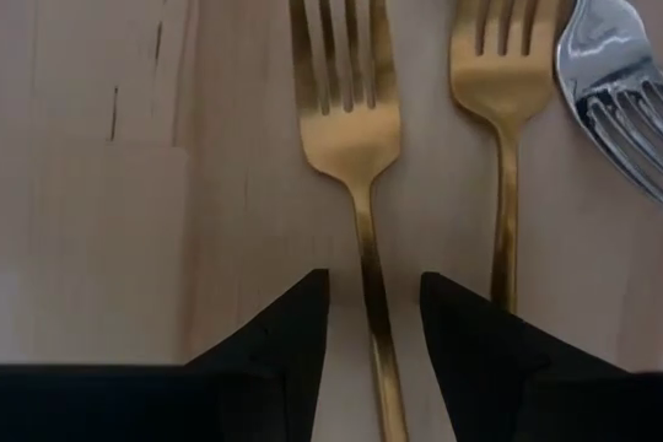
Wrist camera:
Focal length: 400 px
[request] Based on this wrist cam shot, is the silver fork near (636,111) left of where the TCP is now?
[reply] no
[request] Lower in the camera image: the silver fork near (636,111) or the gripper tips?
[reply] In the camera image, the gripper tips appear lower than the silver fork near (636,111).
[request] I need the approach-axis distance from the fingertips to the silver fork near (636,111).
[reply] Close to 7mm.
